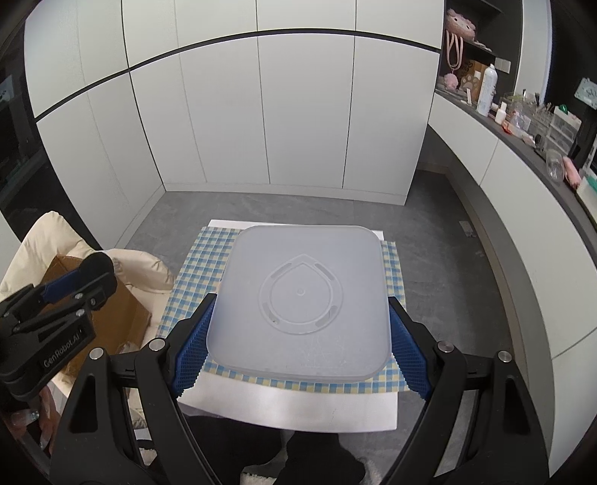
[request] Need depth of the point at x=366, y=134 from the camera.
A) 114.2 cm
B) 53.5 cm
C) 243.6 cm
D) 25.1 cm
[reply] A
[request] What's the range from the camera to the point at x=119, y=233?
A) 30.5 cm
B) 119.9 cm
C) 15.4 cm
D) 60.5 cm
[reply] B
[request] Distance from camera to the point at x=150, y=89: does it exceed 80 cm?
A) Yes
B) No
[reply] A
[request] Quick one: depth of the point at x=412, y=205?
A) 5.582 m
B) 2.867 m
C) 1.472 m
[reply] C
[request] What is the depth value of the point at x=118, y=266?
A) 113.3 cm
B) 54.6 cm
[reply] B
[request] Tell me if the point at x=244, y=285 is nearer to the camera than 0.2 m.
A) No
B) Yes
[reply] B
